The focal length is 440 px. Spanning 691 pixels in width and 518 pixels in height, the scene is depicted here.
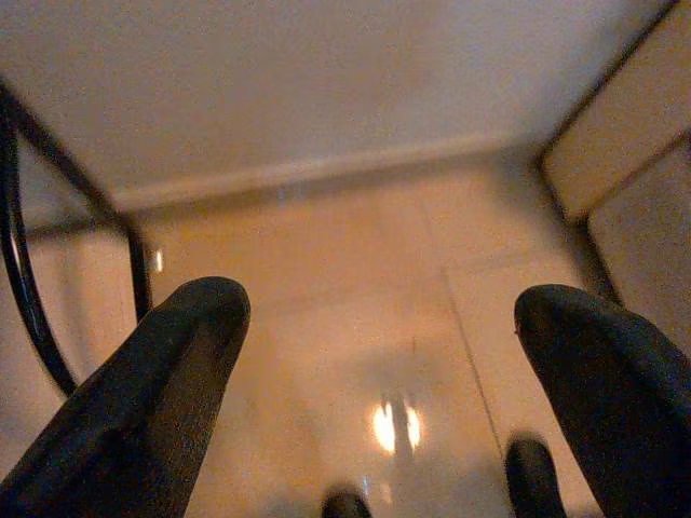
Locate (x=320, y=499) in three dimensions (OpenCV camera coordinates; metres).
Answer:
(-0.041, 0.340, 0.618)

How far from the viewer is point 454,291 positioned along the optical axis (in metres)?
0.743

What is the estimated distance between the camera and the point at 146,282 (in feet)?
2.228

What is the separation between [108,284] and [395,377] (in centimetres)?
44.4

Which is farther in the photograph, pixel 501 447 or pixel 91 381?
pixel 501 447

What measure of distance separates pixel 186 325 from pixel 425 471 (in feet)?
2.144

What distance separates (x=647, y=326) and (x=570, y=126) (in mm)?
833

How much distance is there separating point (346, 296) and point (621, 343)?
2.152 feet

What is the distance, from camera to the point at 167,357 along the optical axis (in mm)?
67

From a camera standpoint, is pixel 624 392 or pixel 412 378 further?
pixel 412 378

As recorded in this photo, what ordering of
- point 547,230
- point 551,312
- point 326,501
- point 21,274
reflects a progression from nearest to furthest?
point 551,312 < point 21,274 < point 326,501 < point 547,230

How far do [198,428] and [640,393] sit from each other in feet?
0.235

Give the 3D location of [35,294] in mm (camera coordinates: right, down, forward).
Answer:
(-236, 27, 329)

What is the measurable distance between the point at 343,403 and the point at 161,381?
0.633m

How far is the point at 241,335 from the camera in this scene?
3.97 inches

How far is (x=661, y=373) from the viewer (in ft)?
0.207

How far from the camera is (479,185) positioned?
823 millimetres

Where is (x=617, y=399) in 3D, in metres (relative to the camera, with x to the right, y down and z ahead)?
(0.043, 0.023, 0.070)

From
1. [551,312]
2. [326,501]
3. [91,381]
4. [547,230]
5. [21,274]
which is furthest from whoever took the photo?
[547,230]

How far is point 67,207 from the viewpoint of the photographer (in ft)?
1.970

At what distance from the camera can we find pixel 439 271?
29.73 inches

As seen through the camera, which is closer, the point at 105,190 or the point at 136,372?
the point at 136,372

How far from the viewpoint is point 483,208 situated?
809 mm
